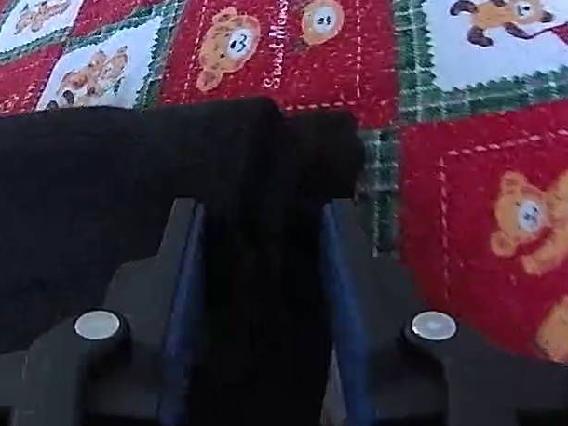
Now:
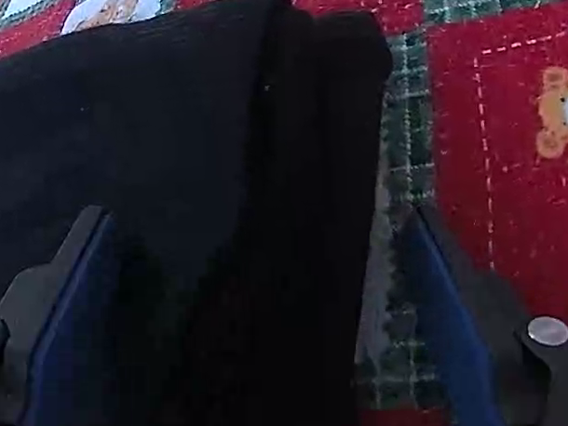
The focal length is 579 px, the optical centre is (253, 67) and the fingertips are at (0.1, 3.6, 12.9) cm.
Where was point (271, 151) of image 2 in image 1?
[254, 240]
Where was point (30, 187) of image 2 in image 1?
[20, 246]
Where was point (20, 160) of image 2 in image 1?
[13, 220]
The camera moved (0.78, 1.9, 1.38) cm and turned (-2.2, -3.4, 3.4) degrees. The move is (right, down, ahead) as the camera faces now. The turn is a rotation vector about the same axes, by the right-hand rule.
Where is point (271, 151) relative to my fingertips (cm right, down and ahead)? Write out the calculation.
Match in image 1: (254, 240)
Lens distortion: too large to triangulate
Estimated depth ≈ 13.4 cm
Right of the camera = (x − centre x) × depth / focal length = (271 − 253) × 13.4 / 579 = 0.4 cm
Down from the camera = (y − centre y) × depth / focal length = (151 − 67) × 13.4 / 579 = 1.9 cm
Offset = (right, down, depth) − fingertips = (0.4, 1.9, 13.4) − (0.1, 3.6, 12.9) = (0.3, -1.7, 0.5) cm
Between the fingers? maybe
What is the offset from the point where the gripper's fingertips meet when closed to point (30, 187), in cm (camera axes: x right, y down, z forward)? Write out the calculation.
Match in image 1: (20, 246)
Lens distortion: too large to triangulate
Estimated depth ≈ 16.1 cm
Right of the camera ≈ -6.7 cm
Down from the camera ≈ 3.6 cm
Offset = (right, down, depth) − fingertips = (-6.7, 3.6, 16.1) − (0.1, 3.6, 12.9) = (-6.8, 0.0, 3.2) cm
Between the fingers? no
